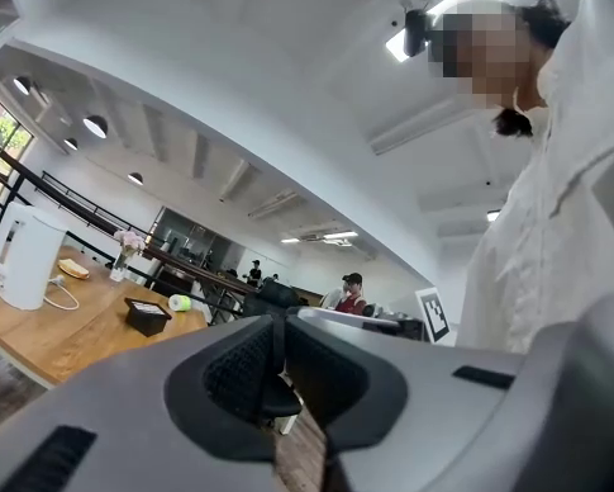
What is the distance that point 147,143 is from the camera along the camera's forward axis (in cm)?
419.8

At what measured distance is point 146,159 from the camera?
466.9cm

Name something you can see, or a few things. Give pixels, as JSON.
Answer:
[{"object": "kettle", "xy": [23, 261]}]

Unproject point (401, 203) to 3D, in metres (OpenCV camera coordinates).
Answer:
(1.564, -0.660, 2.998)

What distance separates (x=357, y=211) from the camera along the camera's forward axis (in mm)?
2387

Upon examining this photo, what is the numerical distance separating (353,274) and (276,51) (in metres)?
3.03

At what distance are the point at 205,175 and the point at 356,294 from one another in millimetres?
5982

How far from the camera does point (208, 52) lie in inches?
50.92

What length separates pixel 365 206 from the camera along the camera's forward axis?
2.48m

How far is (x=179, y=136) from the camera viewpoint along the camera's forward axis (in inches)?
150.21

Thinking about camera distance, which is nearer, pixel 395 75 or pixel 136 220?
pixel 395 75

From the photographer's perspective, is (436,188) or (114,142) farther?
(114,142)

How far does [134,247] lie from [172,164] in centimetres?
634.8

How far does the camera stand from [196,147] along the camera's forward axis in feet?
13.37

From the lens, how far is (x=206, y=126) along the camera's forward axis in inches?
54.12

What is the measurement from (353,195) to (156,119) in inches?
202.58

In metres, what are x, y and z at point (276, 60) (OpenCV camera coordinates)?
(-0.286, -2.319, 1.740)

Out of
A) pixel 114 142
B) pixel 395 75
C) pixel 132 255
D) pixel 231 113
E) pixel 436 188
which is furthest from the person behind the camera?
pixel 114 142
